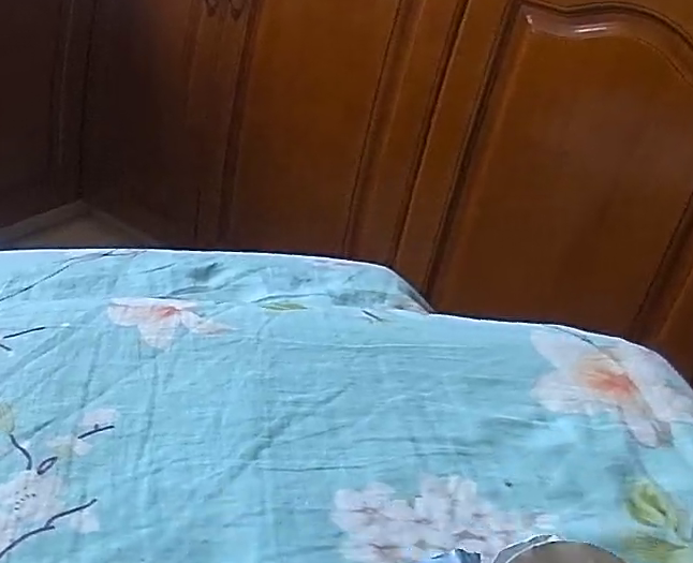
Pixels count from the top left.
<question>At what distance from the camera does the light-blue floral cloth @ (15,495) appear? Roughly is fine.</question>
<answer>22 cm</answer>
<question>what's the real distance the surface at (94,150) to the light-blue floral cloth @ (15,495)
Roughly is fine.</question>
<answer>135 cm</answer>
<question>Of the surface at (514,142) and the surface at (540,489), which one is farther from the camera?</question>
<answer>the surface at (514,142)</answer>
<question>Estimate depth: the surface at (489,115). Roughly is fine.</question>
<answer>83 cm</answer>
